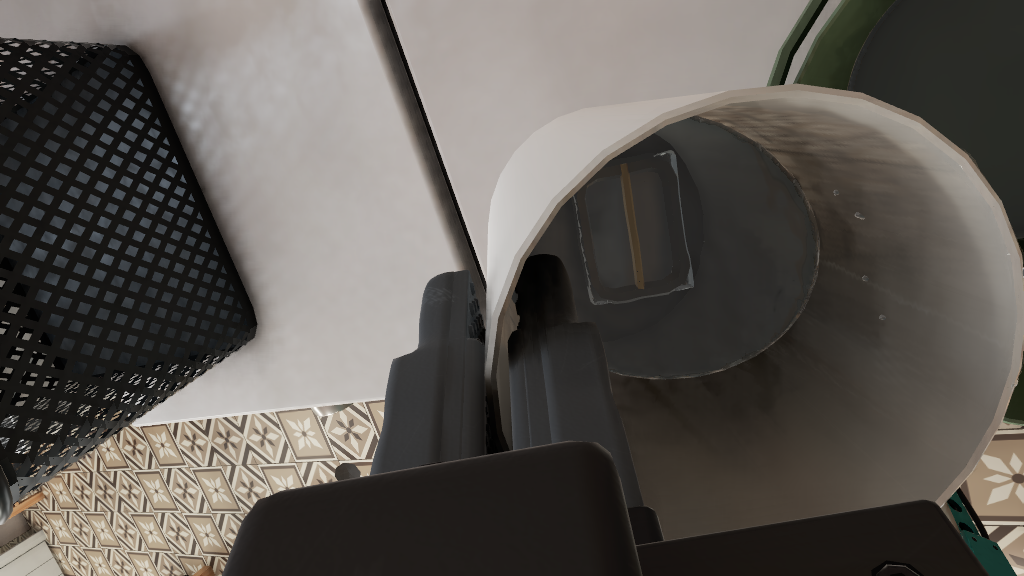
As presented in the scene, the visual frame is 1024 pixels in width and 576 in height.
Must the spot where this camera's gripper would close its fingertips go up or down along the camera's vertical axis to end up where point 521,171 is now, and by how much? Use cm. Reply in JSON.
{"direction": "up", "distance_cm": 3.8}

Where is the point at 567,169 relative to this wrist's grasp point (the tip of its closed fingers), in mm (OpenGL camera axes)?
(12, 27, 35)

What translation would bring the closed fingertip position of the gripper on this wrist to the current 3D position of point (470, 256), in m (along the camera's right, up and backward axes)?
(-0.033, 0.032, -0.411)

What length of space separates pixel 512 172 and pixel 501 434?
10.5 cm

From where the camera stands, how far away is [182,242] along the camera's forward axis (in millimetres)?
638

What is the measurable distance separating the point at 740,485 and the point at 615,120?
0.310 feet

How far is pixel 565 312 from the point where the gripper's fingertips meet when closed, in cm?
3.1

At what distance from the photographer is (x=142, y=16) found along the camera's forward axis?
0.622 metres

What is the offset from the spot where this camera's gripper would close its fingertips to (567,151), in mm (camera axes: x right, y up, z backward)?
(13, 34, 18)

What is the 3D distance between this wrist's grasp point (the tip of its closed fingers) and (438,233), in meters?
0.403

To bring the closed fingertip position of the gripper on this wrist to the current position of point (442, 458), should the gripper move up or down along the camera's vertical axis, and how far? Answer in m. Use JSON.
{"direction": "down", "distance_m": 0.019}

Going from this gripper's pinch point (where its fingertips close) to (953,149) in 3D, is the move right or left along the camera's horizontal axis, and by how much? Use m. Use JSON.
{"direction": "right", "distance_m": 0.075}

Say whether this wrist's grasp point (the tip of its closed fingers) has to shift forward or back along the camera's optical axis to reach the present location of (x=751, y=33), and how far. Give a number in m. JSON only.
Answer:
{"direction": "forward", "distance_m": 0.240}

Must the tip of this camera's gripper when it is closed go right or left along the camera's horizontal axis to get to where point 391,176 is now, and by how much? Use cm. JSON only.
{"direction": "left", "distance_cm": 9.7}

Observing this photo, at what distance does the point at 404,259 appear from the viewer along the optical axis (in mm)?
580

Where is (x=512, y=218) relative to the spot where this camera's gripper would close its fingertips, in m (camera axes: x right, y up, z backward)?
(0.002, 0.021, 0.014)

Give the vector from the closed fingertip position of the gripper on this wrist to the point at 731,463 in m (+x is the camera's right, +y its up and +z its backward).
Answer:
(0.058, -0.039, -0.017)

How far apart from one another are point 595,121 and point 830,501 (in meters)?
0.100

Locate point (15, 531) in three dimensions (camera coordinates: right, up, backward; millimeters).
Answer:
(-2481, -1217, -3403)

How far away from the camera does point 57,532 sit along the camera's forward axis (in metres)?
3.322
